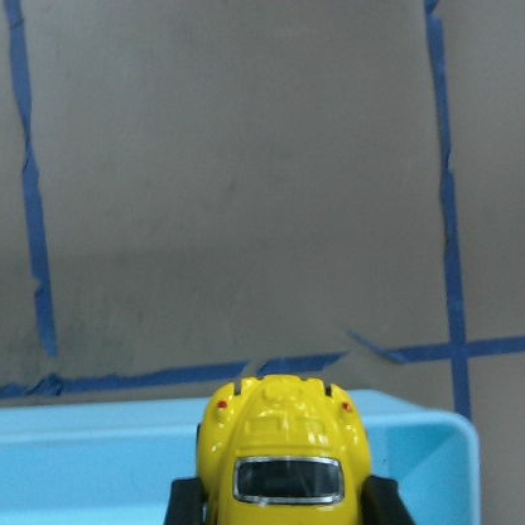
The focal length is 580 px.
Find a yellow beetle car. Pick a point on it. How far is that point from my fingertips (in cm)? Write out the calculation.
Where the fingertips would meet: at (283, 518), depth ≈ 16.0 cm
Yellow beetle car: at (282, 441), depth ≈ 14.3 cm
Ahead = object depth - fingertip depth = 14.3 - 16.0 = -1.7 cm
Right of the fingertips ≈ -0.1 cm
Down from the fingertips ≈ -2.5 cm
Distance = sqrt(ahead^2 + right^2 + down^2) = sqrt((-1.7)^2 + (-0.1)^2 + (-2.5)^2) = 3.0 cm
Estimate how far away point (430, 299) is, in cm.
34.2
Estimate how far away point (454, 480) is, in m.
0.256
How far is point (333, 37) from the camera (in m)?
0.336
